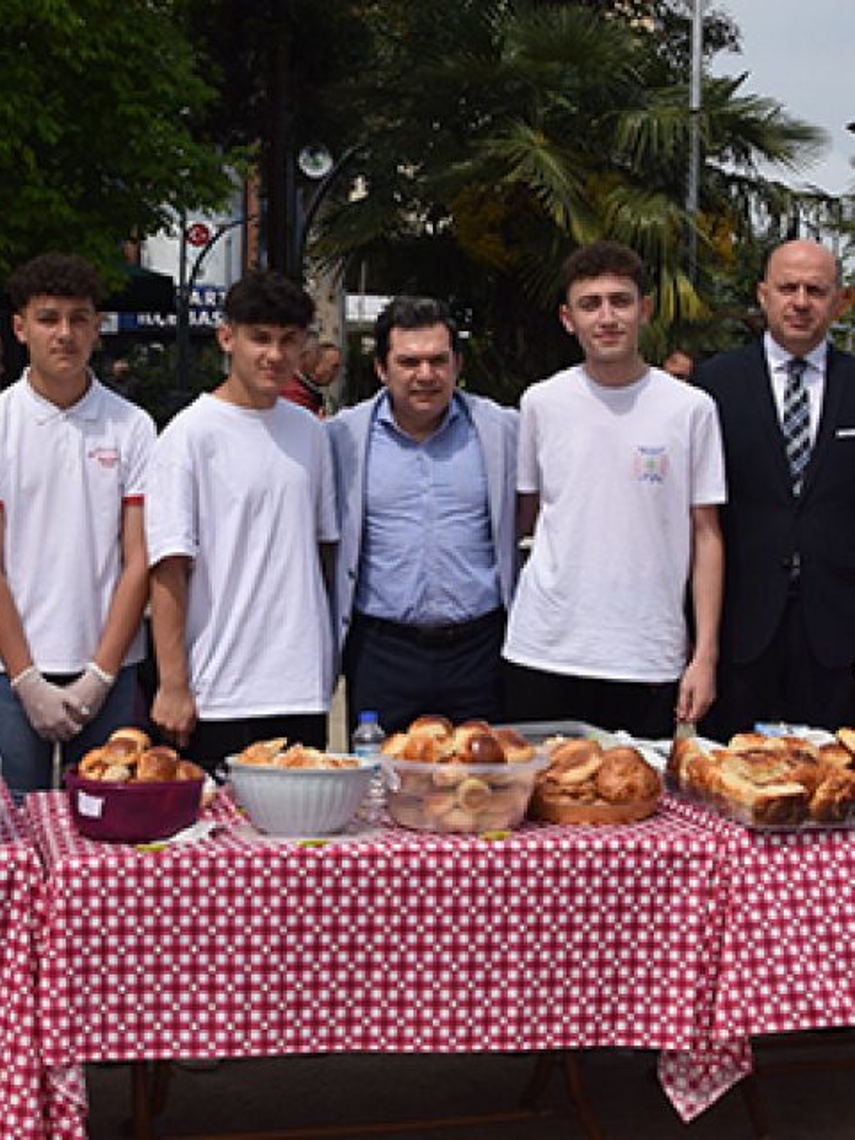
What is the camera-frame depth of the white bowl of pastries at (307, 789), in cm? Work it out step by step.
Edge pixels: (221, 772), (370, 794)
True span across the line of sight ≈ 28.8 cm
Span in the image = √((370 − 221)² + (794 − 772)²) = 151 px
Focal length ≈ 1830 px
Depth = focal length × true span / span in the image = 1830 × 28.8 / 151 = 349.0 cm
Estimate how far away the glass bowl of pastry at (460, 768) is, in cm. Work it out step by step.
Edge pixels: (379, 764), (542, 764)
True span across the line of sight ≈ 31.7 cm
Span in the image = 542 − 379 = 163 px
Depth = focal length × true span / span in the image = 1830 × 31.7 / 163 = 355.9 cm
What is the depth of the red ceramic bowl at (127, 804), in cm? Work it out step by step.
Edge pixels: (69, 809), (202, 808)
True span across the line of sight ≈ 25.2 cm
Span in the image = √((202 − 69)² + (809 − 808)²) = 133 px
Depth = focal length × true span / span in the image = 1830 × 25.2 / 133 = 346.7 cm
